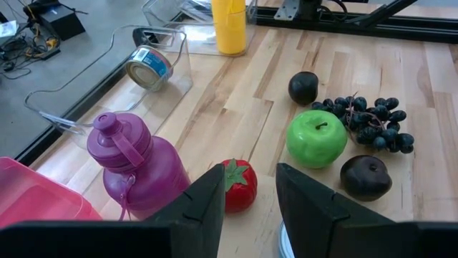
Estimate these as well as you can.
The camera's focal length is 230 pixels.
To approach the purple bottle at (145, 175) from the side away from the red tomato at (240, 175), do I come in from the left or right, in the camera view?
left
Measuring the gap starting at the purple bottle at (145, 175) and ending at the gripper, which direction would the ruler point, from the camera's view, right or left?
right
